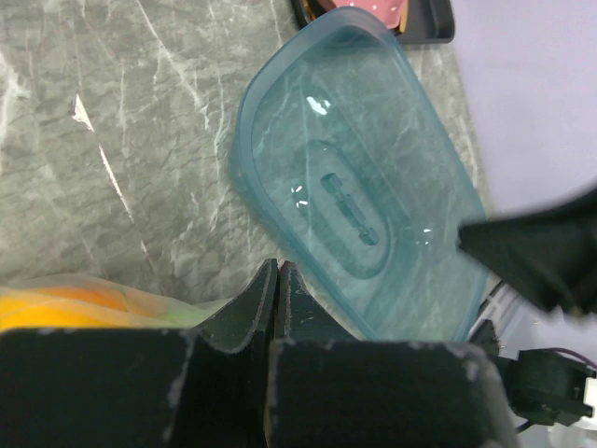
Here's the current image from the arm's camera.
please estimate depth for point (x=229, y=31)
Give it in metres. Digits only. 0.343
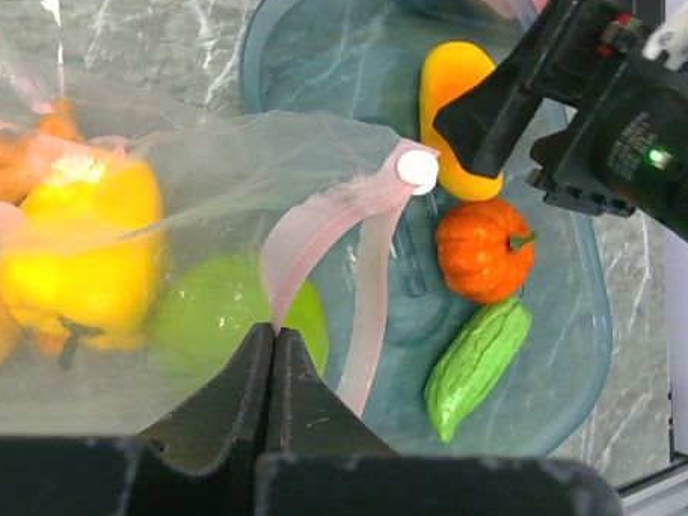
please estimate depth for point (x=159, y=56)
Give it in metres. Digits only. 0.371
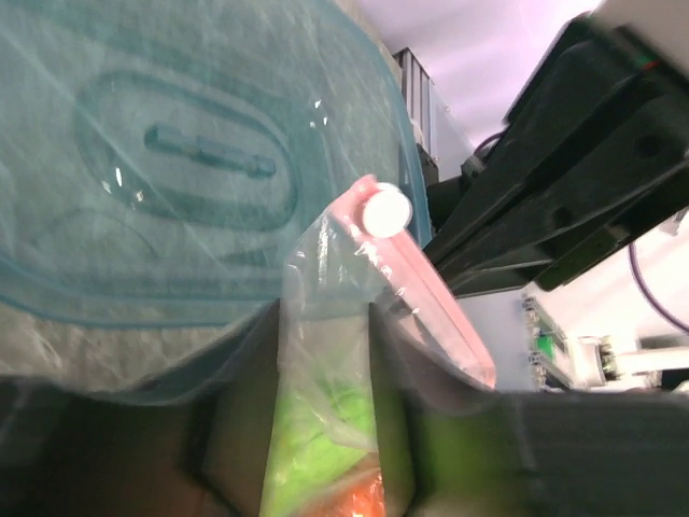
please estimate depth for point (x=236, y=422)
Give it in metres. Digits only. 0.083
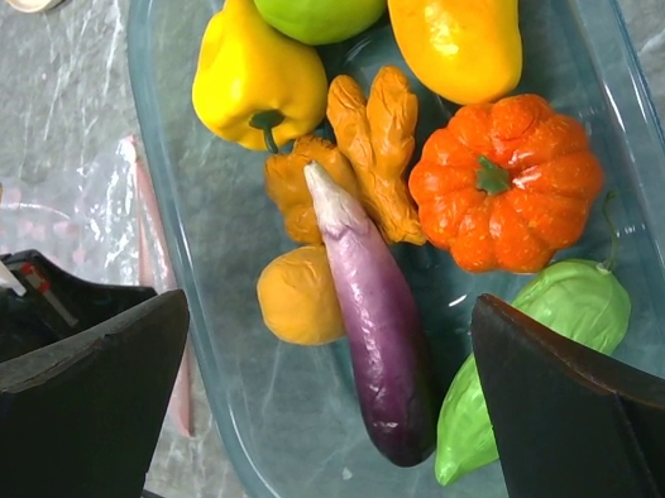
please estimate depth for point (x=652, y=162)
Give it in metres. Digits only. 0.218
